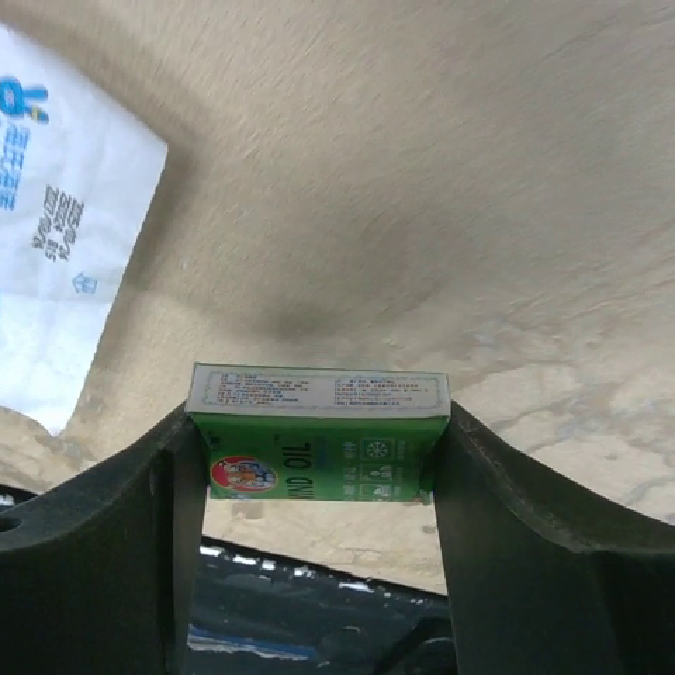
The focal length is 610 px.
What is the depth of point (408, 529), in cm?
24.4
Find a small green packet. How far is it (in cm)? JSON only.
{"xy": [318, 435], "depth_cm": 13.0}
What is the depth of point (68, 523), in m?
0.074
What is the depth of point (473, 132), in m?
0.141
